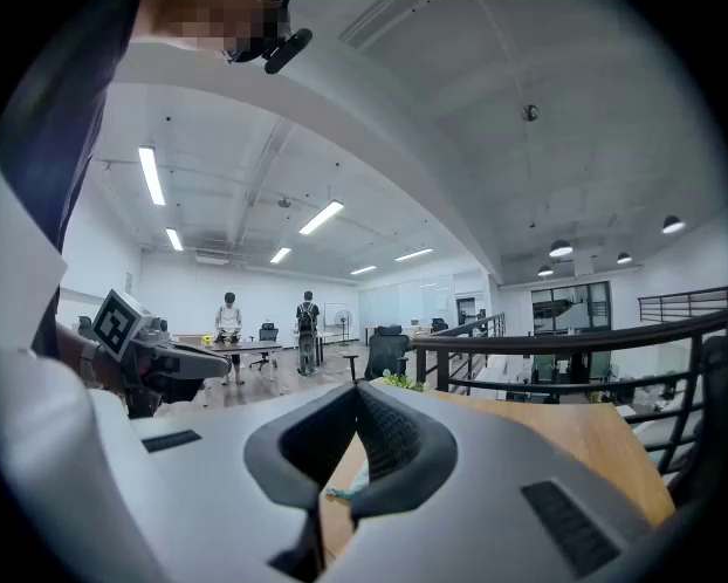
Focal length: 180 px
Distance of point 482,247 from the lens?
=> 2.590 meters from the camera.
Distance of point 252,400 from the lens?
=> 1.979 meters from the camera.
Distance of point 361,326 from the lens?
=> 5.786 meters from the camera.
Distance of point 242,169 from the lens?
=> 2.065 meters from the camera.
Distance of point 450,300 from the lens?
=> 4.878 meters from the camera.
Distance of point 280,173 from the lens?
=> 2.473 meters from the camera.
